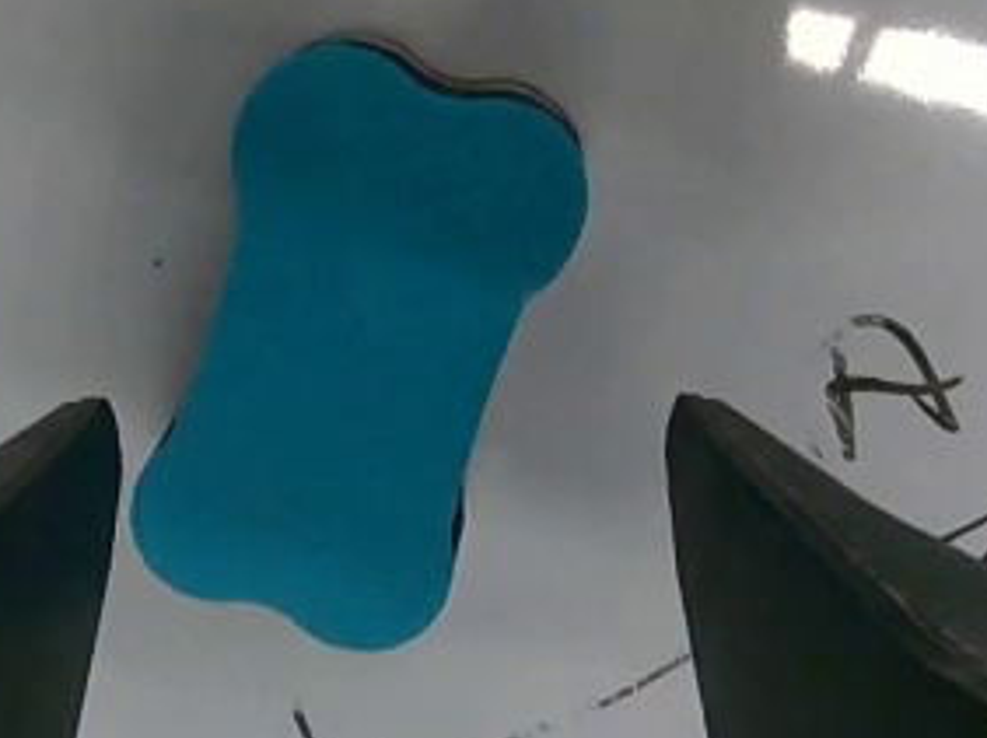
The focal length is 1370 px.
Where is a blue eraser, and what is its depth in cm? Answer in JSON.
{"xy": [358, 341], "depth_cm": 16.9}
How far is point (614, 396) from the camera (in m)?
0.179
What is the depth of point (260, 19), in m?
0.172
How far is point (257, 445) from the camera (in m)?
0.172
